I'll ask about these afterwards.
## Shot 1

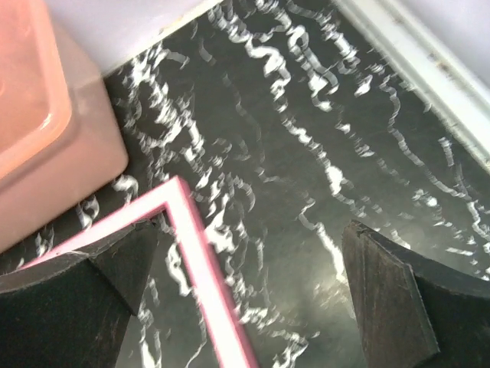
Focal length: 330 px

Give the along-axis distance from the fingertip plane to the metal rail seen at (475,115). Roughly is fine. 16cm.
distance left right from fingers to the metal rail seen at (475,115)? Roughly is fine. Maybe 20cm to the right.
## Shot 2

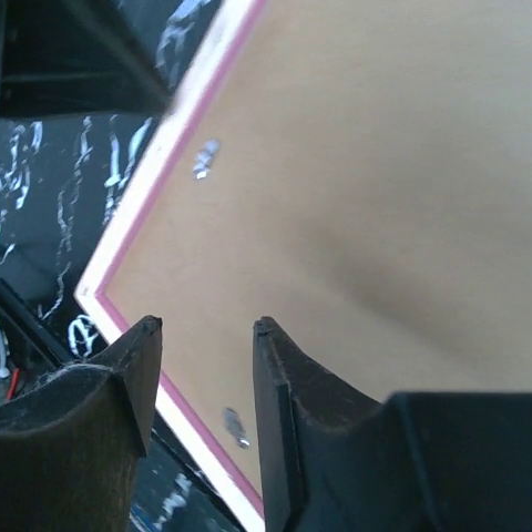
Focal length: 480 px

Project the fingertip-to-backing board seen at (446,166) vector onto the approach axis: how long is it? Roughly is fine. Approx. 7cm.
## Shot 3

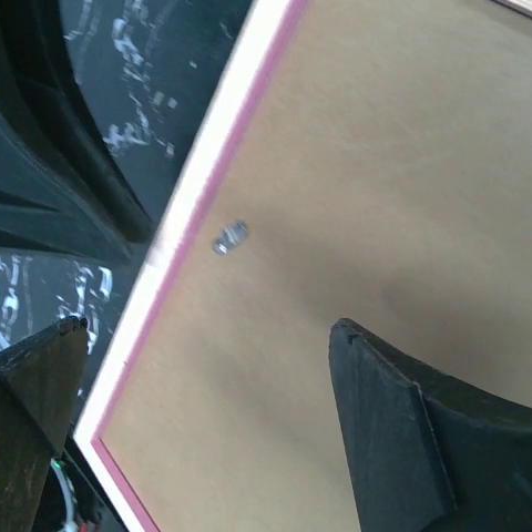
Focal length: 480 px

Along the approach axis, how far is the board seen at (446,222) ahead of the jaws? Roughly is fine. 3cm or so.
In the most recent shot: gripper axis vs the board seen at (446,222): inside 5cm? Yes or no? no
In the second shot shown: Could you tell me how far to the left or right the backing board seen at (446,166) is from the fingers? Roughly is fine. 9cm to the right, roughly.
